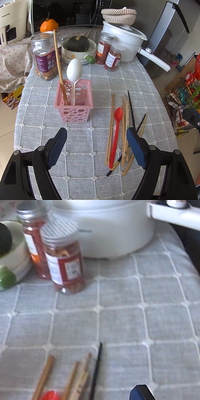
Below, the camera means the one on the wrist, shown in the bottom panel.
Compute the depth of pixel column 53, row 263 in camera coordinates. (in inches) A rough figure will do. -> 16 inches.
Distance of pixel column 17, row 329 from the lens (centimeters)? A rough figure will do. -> 40 centimeters.
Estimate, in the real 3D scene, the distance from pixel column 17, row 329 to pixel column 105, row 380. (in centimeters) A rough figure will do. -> 17 centimeters.
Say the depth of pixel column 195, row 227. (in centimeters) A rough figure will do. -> 42 centimeters.
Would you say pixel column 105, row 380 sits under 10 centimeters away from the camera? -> Nope.
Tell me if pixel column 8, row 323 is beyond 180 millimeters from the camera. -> Yep.
